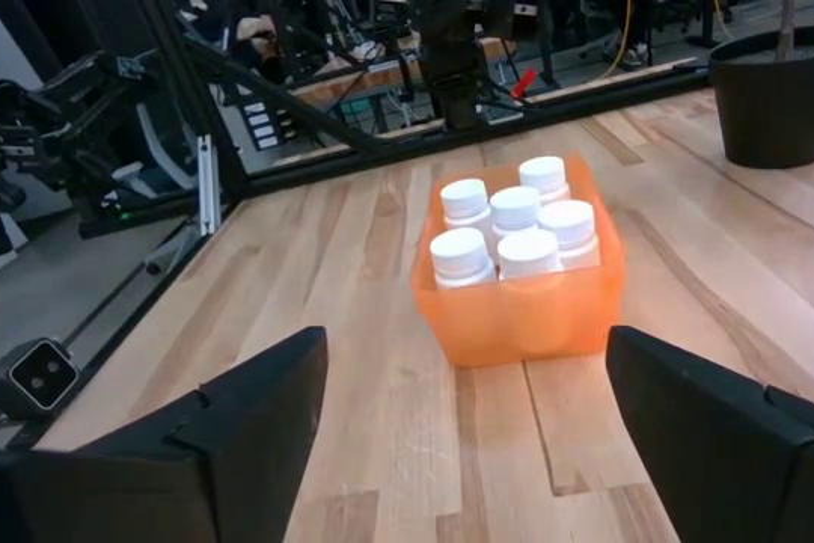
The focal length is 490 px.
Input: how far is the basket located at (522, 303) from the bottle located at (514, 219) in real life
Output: The distance is about 6.1 centimetres.
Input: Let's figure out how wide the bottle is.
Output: Around 3.1 centimetres across.
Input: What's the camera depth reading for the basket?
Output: Depth: 28.0 centimetres.
